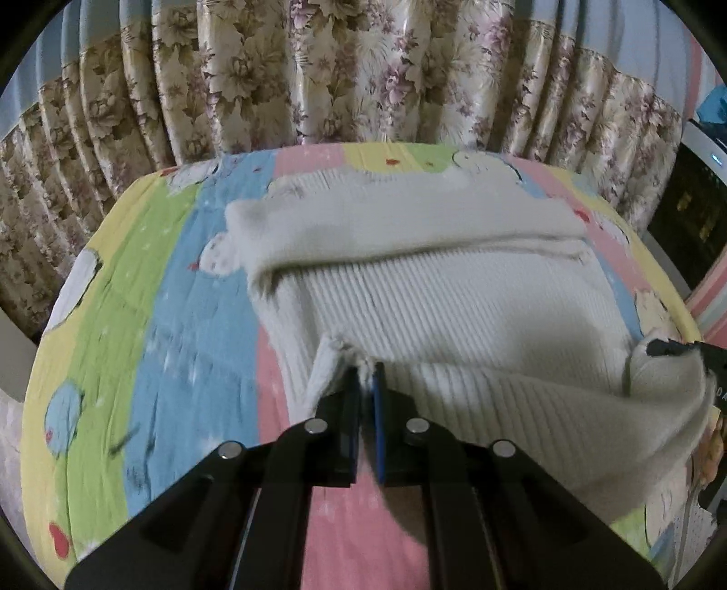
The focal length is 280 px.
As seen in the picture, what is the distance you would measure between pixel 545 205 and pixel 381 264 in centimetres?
25.3

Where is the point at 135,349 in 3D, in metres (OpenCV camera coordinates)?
(-0.198, 0.045, 0.180)

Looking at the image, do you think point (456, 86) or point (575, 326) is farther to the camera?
point (456, 86)

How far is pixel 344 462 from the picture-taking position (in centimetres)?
7.0

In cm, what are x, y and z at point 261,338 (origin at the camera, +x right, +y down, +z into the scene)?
(-7.8, 3.1, 20.0)

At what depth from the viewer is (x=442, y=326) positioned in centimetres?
20.6

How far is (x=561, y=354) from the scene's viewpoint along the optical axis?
0.190 metres

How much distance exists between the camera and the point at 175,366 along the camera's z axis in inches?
6.97

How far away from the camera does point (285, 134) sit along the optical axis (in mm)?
644

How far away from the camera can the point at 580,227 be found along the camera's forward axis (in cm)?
28.1

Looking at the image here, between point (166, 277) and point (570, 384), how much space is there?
382 millimetres

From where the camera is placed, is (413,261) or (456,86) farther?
(456,86)

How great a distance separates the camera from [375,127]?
606 millimetres

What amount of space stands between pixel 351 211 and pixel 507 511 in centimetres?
26.4

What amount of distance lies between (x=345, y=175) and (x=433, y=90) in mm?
478

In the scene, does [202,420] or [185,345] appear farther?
[185,345]

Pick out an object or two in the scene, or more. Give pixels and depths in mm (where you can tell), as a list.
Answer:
- dark screen (695,213)
- sheet (150,291): 222 mm
- white sweater (445,291): 230 mm
- flowery curtain (318,73): 477 mm

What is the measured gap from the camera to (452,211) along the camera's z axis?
0.919ft
